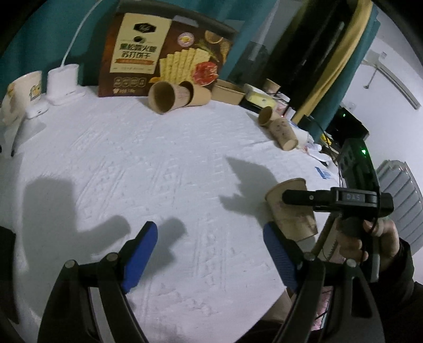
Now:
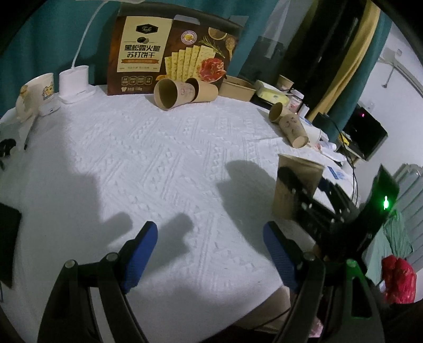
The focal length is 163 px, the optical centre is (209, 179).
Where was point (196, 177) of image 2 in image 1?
[202, 183]
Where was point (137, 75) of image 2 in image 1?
[131, 76]
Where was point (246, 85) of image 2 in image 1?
[235, 89]
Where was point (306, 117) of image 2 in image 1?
[291, 119]
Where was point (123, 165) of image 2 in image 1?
[127, 173]
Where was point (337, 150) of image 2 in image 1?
[321, 151]
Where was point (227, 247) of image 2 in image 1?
[242, 250]
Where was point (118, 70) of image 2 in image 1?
[111, 70]
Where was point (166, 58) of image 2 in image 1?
[161, 60]
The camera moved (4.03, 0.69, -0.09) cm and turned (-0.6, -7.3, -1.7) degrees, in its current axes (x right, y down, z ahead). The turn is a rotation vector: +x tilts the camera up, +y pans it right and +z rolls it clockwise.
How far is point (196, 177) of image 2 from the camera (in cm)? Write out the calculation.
Same point in image 1: (202, 183)
Lens distortion: small
Corrected for the turn = (202, 183) rotated by (0.6, 7.3, 1.7) degrees = (223, 181)
Parallax in x = 223 - 196 = 27 px
Pixels from centre = 223 - 209 = 14 px
Depth = (focal length · move right - pixels from centre · move ahead) / parallax = (163 · 4.03 - 14 · (-0.09)) / 27 = (656.89 - (-1.26)) / 27 = 658.15 / 27 = 24.4 cm
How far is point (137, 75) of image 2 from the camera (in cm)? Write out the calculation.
Same point in image 1: (131, 76)
Lens distortion: too large to triangulate
Estimated depth ≈ 31.9 cm
